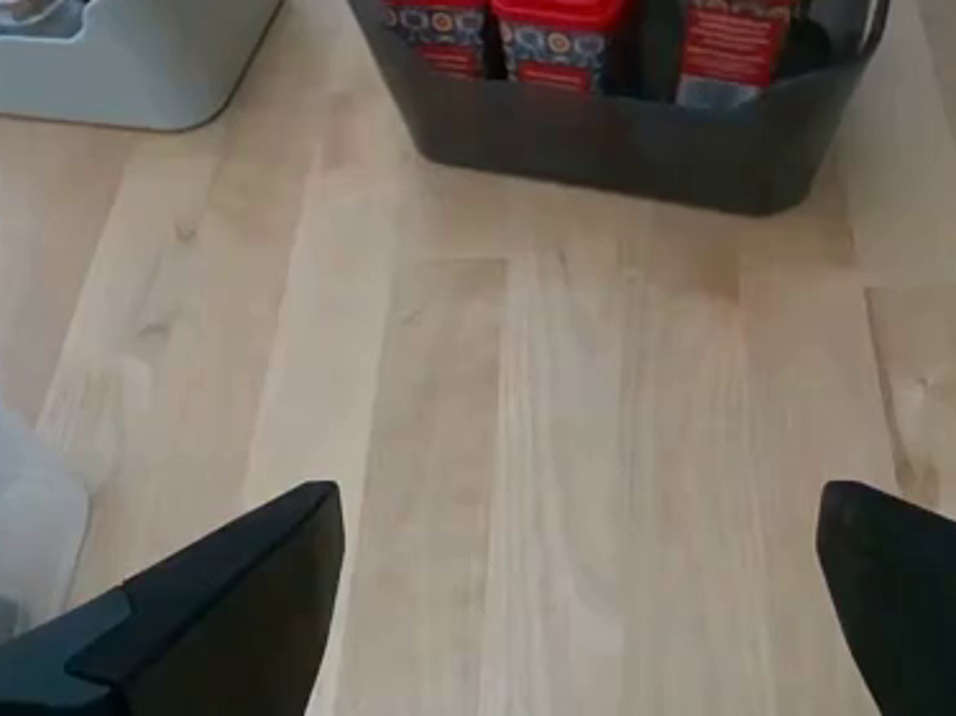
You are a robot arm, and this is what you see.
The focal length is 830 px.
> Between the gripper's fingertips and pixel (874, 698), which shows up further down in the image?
Pixel (874, 698) is further down in the image.
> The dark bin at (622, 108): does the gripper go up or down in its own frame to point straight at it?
In the gripper's own frame, the vertical direction toward the dark bin at (622, 108) is up.
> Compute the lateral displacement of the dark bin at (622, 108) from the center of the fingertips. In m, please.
Roughly 0.035 metres to the right for the dark bin at (622, 108).
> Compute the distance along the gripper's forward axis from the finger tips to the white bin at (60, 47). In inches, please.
It's 11.6 inches.
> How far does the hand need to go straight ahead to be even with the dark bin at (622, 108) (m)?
The dark bin at (622, 108) is 0.230 metres ahead.
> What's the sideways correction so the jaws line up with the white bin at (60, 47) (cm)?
About 20.5 centimetres to the left.
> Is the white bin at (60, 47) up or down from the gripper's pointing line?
In the tool frame, the vertical direction toward the white bin at (60, 47) is up.
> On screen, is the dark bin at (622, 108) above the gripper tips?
Yes.
